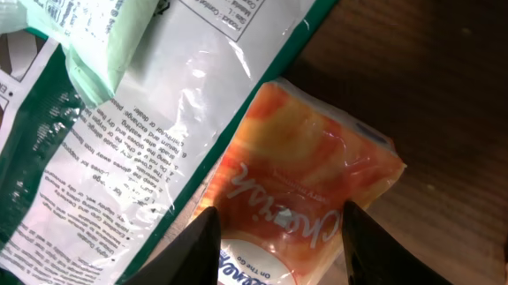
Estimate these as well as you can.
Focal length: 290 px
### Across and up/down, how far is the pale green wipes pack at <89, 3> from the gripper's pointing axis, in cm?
5.1 cm left / 6.9 cm up

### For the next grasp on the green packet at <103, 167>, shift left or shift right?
Left

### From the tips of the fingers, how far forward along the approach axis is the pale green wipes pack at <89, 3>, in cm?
1.2 cm

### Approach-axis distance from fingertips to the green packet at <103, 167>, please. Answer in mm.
25 mm

